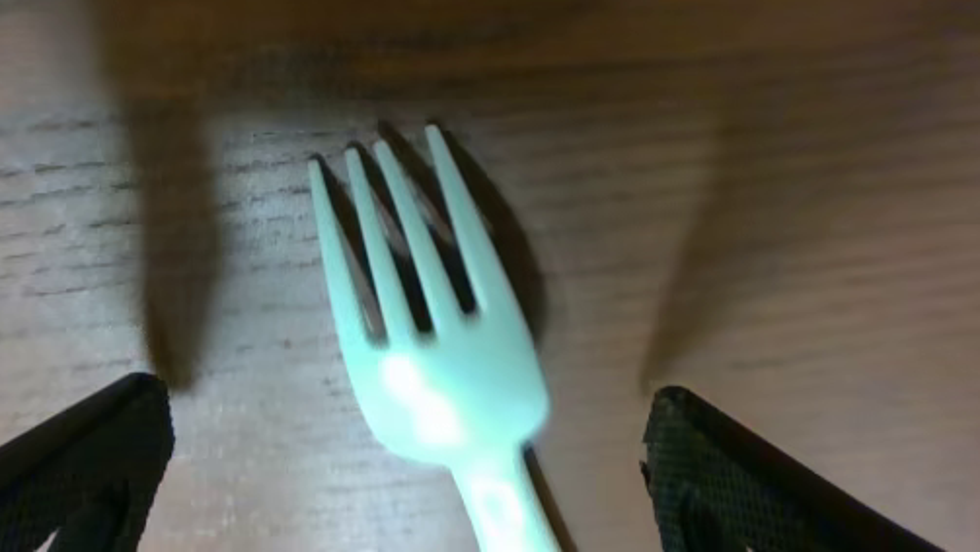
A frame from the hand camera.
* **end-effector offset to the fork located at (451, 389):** Right: 0.7 cm / up: 1.2 cm / back: 0.5 cm.
